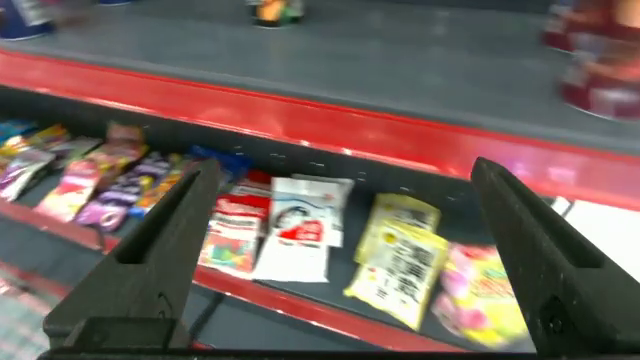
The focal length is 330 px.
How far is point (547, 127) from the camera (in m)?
0.242
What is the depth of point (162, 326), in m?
0.063
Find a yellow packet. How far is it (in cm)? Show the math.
Position in the image: (396, 275)
Opposite edges: (369, 254), (432, 286)
Apparent size = sqrt((432 - 369)**2 + (286 - 254)**2) = 71 px
Real size ~ 12.3 cm
Distance from the camera = focal length * real size / apparent size = 330 * 12.3 / 71 = 57.2 cm
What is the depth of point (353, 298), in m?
0.587
